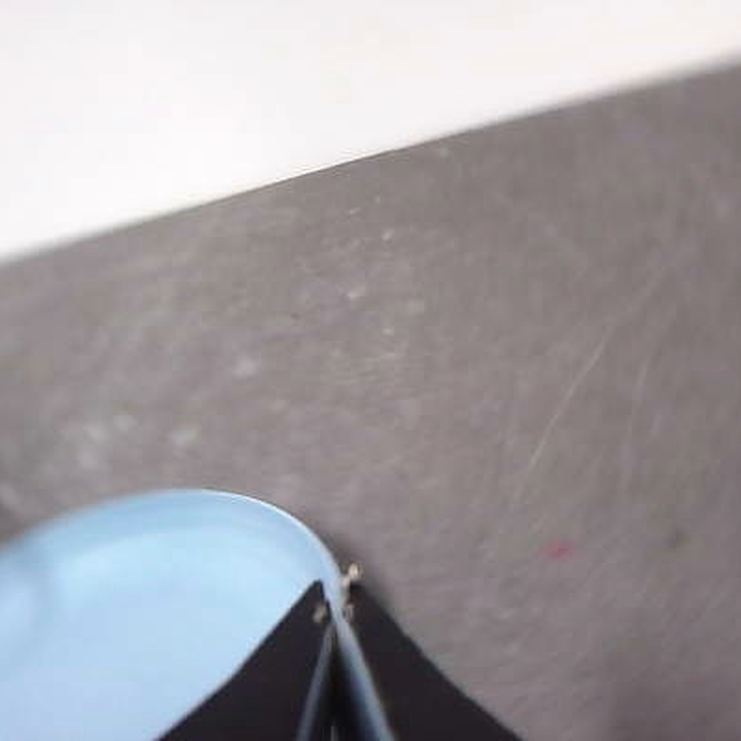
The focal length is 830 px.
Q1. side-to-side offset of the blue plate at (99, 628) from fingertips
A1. left by 3.6 inches

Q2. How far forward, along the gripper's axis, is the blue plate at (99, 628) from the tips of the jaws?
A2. 6.5 inches

